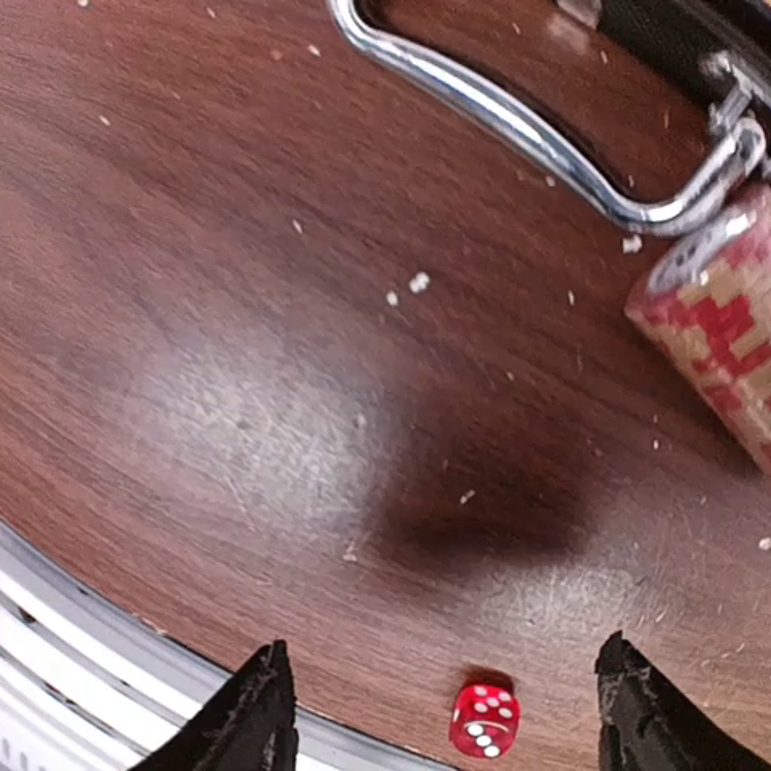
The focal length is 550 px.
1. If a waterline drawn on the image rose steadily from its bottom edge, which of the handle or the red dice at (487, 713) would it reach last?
The handle
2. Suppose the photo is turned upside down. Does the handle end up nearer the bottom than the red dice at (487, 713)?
Yes
